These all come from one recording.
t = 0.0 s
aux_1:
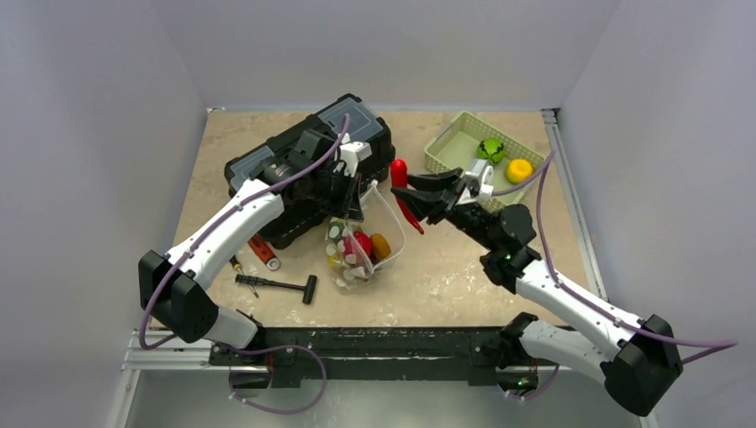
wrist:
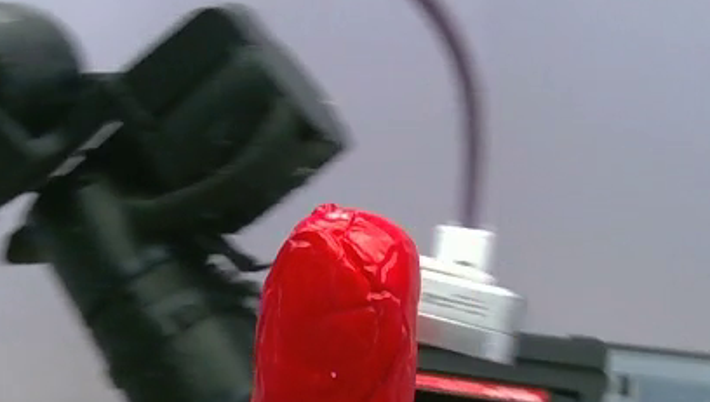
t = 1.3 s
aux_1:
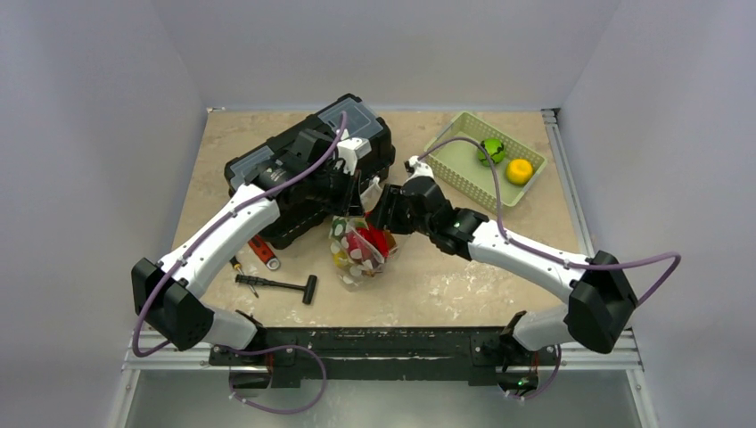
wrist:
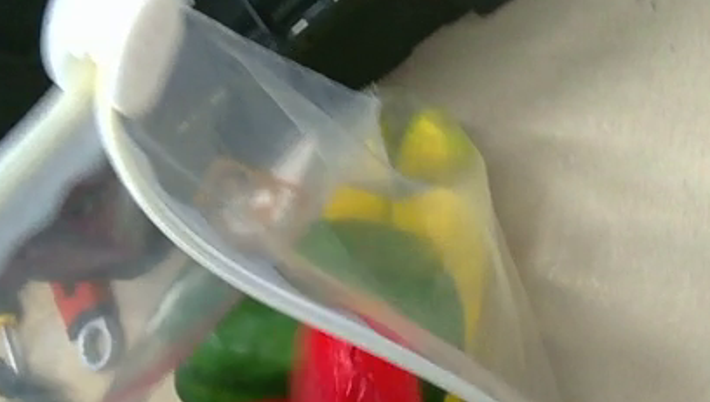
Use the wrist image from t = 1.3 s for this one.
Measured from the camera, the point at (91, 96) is 86 mm away.
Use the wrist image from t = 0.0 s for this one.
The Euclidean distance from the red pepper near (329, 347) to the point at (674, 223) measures 671 mm.
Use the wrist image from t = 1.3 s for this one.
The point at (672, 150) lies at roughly 273 mm from the camera.
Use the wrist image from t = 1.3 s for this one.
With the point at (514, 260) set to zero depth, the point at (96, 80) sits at -214 mm.
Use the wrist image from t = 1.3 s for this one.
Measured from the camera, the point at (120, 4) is 85 mm away.
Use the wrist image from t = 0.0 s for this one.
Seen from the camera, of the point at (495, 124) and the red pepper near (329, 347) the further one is the point at (495, 124).
